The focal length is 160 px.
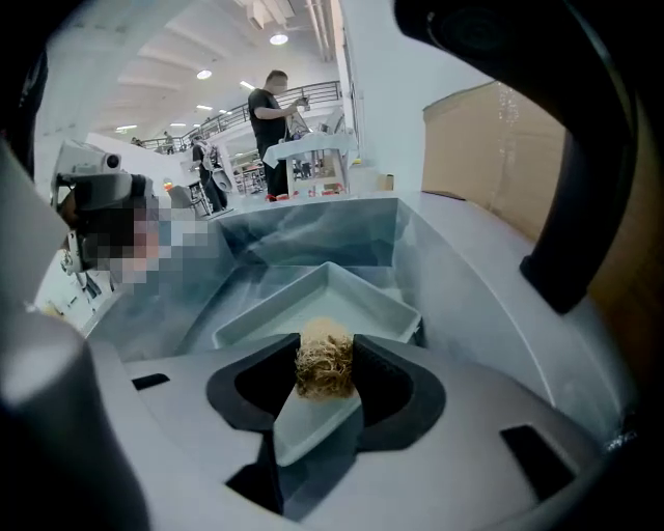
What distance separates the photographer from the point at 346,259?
29.9 cm

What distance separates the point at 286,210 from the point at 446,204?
9.72 inches

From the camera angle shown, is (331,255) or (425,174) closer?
(331,255)

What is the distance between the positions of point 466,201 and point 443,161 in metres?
0.157

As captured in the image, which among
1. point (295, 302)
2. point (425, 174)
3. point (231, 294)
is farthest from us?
point (425, 174)

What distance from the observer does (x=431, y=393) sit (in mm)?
42

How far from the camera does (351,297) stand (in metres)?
0.230

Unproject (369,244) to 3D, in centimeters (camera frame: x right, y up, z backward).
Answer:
(7.2, 2.9, -27.5)

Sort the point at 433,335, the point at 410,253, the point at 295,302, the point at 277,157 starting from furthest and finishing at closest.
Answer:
1. the point at 277,157
2. the point at 295,302
3. the point at 410,253
4. the point at 433,335

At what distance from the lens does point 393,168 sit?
667 mm

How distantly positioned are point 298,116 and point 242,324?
5.492 feet

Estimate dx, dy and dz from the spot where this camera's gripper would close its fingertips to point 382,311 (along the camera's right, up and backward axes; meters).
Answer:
(0.077, -0.015, -0.090)

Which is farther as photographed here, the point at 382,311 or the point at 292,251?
the point at 292,251

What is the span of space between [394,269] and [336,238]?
0.121 m

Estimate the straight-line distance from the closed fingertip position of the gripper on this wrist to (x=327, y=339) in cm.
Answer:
0.9

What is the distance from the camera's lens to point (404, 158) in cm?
52.4

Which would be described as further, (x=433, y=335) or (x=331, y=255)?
(x=331, y=255)

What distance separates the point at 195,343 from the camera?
0.577ft

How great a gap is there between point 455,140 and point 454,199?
0.480ft

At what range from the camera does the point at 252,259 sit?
318 millimetres

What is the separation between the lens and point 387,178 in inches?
28.99

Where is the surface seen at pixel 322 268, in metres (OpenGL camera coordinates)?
(-0.012, -0.012, -0.249)

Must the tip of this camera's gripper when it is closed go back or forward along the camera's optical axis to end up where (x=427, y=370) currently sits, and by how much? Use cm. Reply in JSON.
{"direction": "back", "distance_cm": 5.2}

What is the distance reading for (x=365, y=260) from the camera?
297 mm

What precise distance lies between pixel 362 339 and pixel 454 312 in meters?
0.076

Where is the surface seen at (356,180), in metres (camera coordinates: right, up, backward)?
(0.174, 0.516, -0.944)

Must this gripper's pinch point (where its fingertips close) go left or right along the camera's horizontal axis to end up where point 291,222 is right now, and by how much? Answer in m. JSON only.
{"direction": "left", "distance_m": 0.060}
